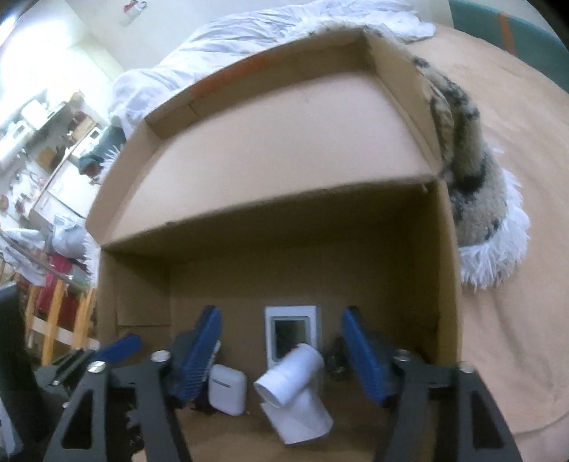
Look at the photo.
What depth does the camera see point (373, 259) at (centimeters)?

18.3 centimeters from the camera.

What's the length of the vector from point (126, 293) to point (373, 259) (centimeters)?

They're about 25.0 centimeters apart.

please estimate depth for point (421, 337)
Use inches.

Somewhere near 5.2 inches.

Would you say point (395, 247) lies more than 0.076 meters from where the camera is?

yes

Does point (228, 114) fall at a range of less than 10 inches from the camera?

yes

